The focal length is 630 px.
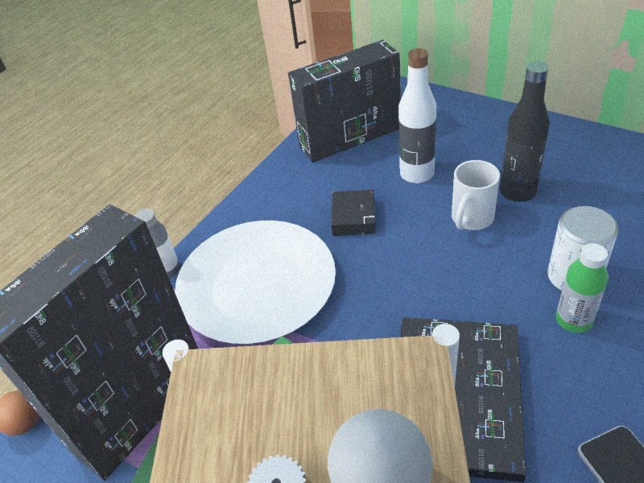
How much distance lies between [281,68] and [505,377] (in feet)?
5.283

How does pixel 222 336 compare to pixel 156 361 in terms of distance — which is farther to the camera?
pixel 222 336

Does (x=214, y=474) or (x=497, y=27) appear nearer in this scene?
(x=214, y=474)

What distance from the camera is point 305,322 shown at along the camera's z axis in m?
0.884

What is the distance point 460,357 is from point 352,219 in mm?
296

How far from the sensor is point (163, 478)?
44.8cm

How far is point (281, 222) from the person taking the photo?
1.029 metres

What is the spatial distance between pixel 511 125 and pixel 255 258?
44.3 centimetres

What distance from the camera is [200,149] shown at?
8.108 ft

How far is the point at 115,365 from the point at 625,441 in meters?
0.593

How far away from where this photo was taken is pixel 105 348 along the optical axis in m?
0.689

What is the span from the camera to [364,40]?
52.37 inches

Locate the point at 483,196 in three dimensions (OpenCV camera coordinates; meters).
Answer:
(0.243, -0.068, 0.954)

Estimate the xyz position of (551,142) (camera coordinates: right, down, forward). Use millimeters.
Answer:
(412, -177, 1136)

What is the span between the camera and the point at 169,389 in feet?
1.637

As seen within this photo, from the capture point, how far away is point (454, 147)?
1.154m
